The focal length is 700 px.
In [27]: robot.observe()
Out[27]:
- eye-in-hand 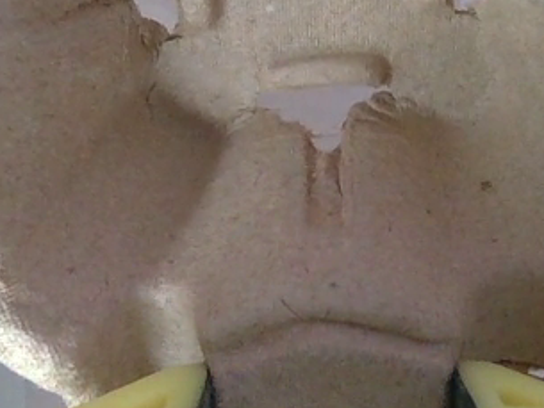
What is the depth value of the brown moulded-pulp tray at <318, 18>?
9.9 cm
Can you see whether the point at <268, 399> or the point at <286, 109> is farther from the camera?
The point at <286, 109>
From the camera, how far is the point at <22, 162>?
8.8 cm
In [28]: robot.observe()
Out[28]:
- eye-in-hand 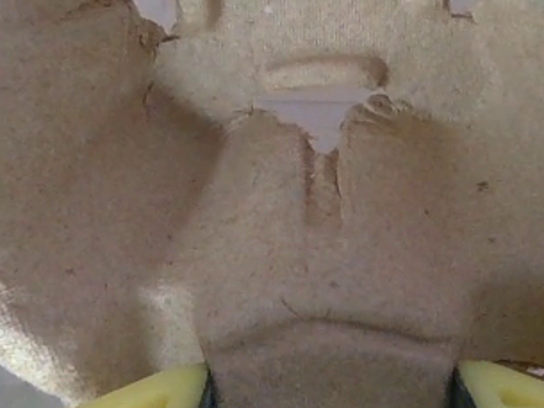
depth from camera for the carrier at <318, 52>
10.0 cm
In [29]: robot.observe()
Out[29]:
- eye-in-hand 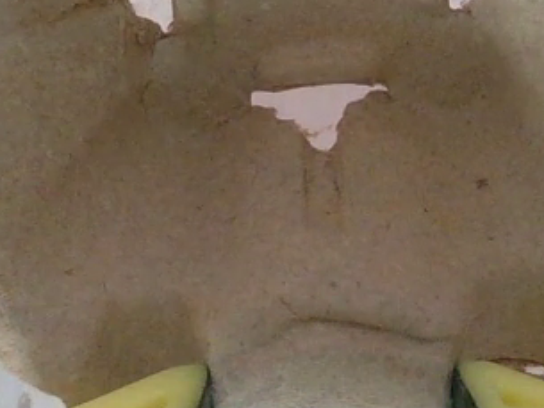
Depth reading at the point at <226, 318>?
9.6 cm
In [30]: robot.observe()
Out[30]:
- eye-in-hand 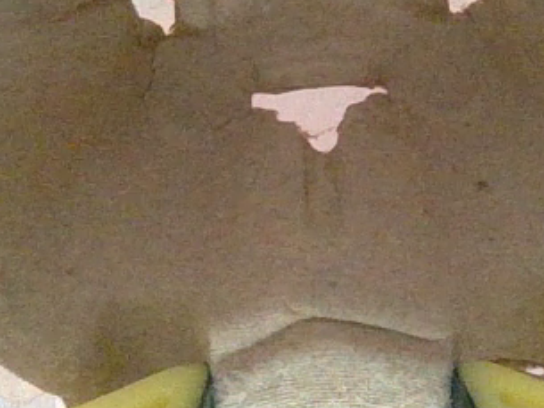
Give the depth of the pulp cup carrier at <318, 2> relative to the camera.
10.2 cm
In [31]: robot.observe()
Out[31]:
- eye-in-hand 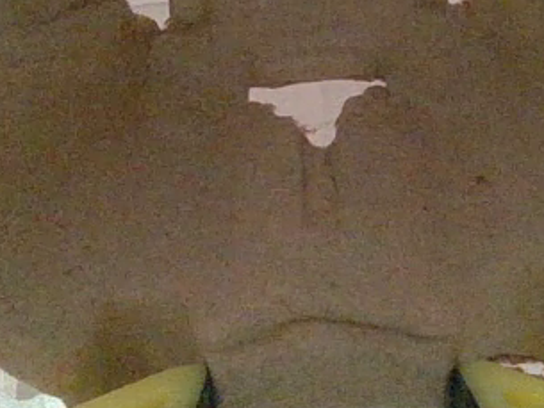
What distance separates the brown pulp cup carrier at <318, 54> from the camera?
11.8 cm
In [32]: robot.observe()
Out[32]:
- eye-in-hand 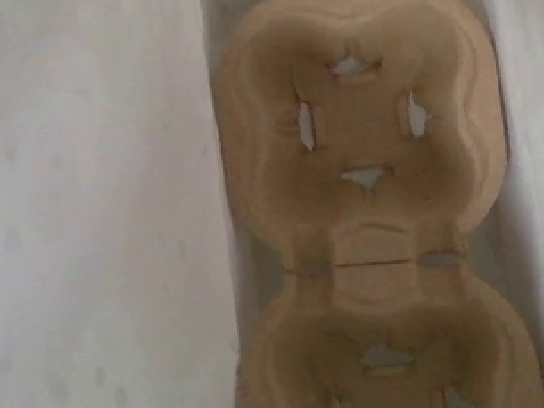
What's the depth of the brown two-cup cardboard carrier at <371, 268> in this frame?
26.4 cm
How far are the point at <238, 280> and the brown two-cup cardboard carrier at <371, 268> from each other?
5.1 cm
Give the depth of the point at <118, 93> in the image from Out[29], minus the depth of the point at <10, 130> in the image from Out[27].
2.1 cm
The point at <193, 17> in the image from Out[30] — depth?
10.5 cm
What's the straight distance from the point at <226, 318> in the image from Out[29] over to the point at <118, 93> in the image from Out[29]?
3.7 cm
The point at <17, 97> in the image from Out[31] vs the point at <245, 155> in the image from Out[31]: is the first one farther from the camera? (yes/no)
No
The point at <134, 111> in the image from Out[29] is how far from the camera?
10.9 cm
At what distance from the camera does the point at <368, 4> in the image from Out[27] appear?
9.7 cm
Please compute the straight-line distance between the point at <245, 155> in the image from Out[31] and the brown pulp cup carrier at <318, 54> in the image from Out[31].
2.3 cm
